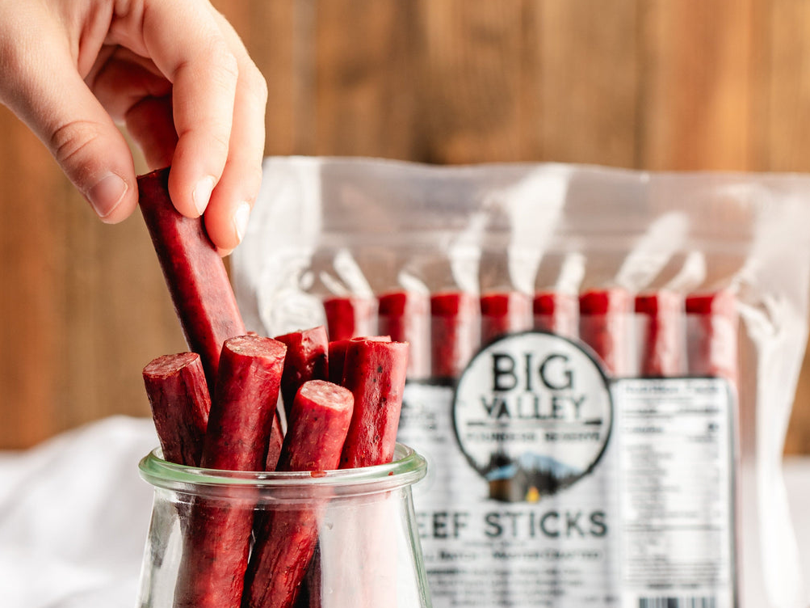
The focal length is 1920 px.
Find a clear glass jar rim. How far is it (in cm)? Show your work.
Location: (284, 480)
Edge pixels: (142, 475), (424, 473)
Span in the image = √((424 - 142)² + (475 - 473)²) = 282 px
Actual span ≈ 6.5 cm
Distance from the camera = focal length × actual span / span in the image = 1920 × 6.5 / 282 = 44.3 cm
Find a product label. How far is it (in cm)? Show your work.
Location: (573, 499)
Edge pixels: (400, 430), (733, 563)
Span in the image = √((733 - 400)² + (563 - 430)²) = 359 px
Actual span ≈ 10.3 cm
Distance from the camera = focal length × actual span / span in the image = 1920 × 10.3 / 359 = 55.1 cm
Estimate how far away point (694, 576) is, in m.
0.553
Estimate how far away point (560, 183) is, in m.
0.573
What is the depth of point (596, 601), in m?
0.551
